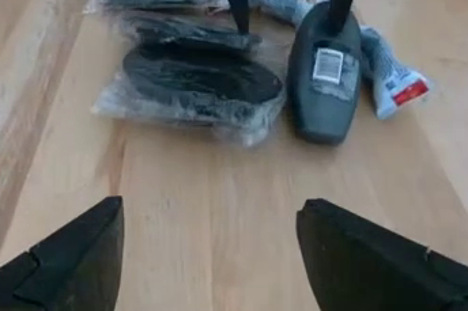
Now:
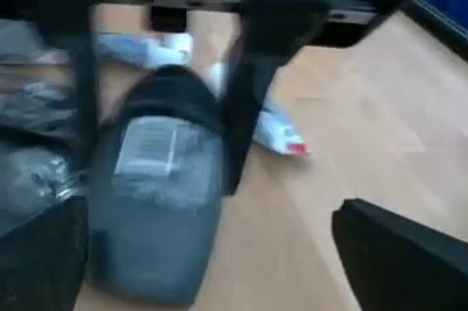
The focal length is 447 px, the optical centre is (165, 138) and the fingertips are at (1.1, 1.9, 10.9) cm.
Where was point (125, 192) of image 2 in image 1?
[316, 88]
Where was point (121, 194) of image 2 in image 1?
[314, 89]
